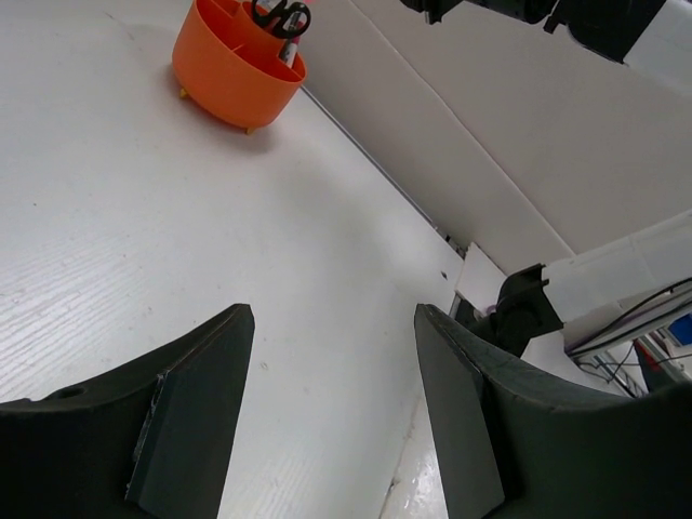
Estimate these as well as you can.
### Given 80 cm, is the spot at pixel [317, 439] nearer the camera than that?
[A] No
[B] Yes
[B]

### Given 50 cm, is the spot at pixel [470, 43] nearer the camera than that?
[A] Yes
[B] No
[B]

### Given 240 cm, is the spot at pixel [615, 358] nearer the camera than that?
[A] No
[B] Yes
[B]

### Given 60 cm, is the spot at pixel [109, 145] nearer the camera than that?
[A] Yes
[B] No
[A]

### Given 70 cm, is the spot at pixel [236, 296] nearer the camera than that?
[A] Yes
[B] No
[A]

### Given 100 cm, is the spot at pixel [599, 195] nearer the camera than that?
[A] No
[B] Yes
[B]

